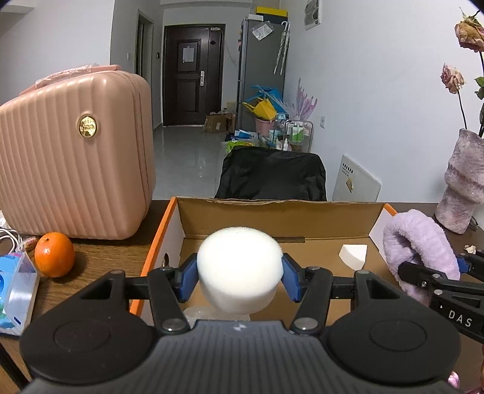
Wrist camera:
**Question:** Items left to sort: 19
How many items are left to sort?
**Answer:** There are 19 items left to sort.

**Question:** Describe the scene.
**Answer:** A black gripper reaches over an open brown box with pale items in and around it, on a dark wooden table. A pink ribbed case and an orange round object are on the left, and a tall vase with dried flowers is on the right. Behind them are white walls and a dark door.

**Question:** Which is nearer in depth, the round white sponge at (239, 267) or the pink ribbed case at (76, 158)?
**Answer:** round white sponge

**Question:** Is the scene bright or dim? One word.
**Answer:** Bright

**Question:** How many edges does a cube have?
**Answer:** A cube has 12 edges.

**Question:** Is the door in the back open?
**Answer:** No, it's closed.

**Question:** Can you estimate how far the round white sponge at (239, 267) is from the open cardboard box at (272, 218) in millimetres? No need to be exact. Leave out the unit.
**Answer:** 202

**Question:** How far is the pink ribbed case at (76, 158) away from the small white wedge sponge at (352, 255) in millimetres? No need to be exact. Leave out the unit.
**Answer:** 384

